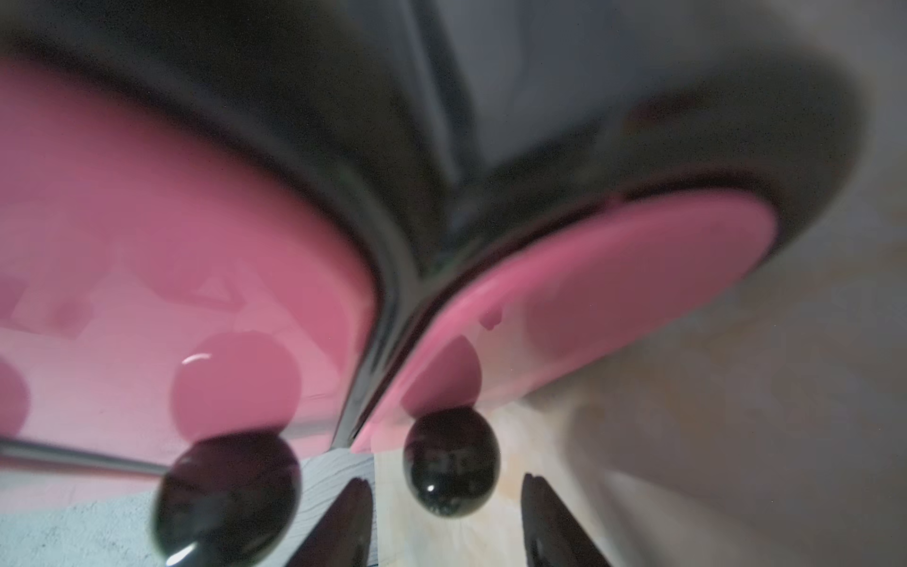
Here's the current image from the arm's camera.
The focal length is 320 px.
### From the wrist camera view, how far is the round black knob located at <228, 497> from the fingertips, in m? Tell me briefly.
Straight-line range from the fingertips to the round black knob located at <228, 497>: 0.056 m.

